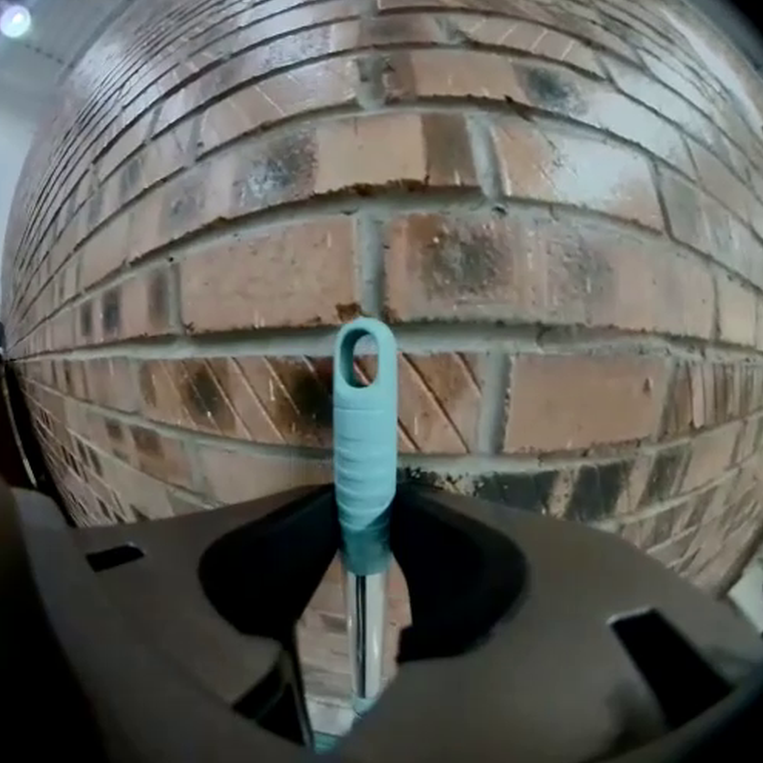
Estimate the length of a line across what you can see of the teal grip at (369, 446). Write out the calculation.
True size ≈ 2.4 cm
Opposite edges: (335, 446), (396, 446)
Size in the image = 396 - 335 = 61 px
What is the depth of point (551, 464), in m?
0.098
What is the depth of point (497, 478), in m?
0.107
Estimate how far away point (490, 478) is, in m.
0.108
